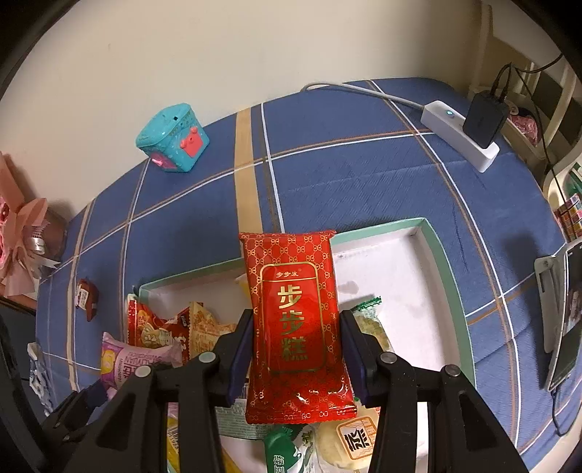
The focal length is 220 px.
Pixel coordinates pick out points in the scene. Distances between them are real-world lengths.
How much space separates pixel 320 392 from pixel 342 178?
20.4 cm

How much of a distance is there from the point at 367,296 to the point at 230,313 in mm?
127

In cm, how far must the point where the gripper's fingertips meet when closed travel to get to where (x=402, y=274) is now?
11.0

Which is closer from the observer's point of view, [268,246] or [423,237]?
[268,246]

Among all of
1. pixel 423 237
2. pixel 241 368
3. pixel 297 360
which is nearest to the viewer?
pixel 241 368

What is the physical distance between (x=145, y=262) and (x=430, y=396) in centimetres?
31.5

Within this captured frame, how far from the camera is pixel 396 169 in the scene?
0.220m

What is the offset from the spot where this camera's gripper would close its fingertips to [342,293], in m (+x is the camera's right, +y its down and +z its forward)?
(0.040, -0.004, 0.059)

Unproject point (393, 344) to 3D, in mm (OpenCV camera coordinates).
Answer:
(82, 74, 164)

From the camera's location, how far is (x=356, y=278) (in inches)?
7.49

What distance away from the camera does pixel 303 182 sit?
0.772ft

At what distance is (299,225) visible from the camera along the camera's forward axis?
219mm

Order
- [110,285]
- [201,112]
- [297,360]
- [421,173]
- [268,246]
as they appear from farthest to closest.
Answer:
1. [201,112]
2. [110,285]
3. [421,173]
4. [268,246]
5. [297,360]

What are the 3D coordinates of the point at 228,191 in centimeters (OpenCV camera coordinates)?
(-8.0, -7.8, 25.5)

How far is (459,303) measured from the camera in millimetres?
137

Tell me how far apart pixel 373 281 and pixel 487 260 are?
0.430 ft

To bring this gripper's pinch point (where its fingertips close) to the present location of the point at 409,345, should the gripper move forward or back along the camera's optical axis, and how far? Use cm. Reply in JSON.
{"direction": "forward", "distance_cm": 3.1}

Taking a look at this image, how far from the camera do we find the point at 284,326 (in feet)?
0.367

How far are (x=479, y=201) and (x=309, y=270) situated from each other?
227mm

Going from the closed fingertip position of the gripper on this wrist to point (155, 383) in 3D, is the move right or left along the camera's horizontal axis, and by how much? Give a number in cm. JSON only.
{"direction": "left", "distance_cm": 5.3}

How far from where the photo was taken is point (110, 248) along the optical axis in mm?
280

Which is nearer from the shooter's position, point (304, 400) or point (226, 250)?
point (304, 400)

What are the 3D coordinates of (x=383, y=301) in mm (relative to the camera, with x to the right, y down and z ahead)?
(76, 39, 178)

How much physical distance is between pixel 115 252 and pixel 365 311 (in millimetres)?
362

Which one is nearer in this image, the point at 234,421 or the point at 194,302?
the point at 234,421

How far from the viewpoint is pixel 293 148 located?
0.258m

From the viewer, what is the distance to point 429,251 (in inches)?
6.71
